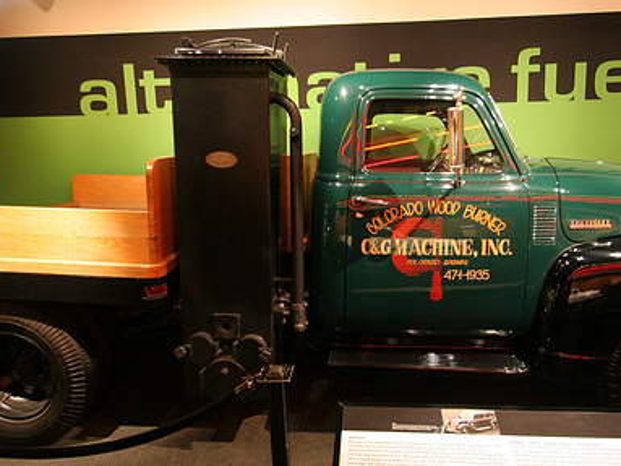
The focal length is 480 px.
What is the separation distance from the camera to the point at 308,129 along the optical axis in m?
4.03

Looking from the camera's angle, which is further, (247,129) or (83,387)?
(83,387)

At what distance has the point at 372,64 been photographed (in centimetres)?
384

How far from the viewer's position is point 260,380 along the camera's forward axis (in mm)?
1790

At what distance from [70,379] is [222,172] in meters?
1.28

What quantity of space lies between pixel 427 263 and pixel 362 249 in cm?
33

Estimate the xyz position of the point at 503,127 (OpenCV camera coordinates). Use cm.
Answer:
(98, -53, 233)

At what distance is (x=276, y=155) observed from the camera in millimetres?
2284

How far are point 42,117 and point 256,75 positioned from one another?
10.7 ft

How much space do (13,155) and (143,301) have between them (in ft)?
10.3

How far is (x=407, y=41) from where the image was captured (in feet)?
12.4

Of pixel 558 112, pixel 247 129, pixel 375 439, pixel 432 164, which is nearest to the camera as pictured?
pixel 375 439

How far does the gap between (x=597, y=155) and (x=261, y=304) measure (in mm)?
3179

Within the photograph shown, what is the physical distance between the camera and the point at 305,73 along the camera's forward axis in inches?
155

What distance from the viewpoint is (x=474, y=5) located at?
12.1 ft

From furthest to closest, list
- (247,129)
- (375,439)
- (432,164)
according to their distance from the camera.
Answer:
(432,164), (247,129), (375,439)

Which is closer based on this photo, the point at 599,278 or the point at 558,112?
the point at 599,278

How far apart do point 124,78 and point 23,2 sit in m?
1.05

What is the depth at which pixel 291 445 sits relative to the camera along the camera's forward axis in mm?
2408

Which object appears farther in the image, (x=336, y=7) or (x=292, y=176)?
(x=336, y=7)

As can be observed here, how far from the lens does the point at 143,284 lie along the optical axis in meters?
2.21

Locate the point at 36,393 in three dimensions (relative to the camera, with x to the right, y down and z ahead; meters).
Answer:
(-1.49, 0.88, 2.76)

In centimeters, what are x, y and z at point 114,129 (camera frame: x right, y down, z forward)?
(-170, -91, 433)
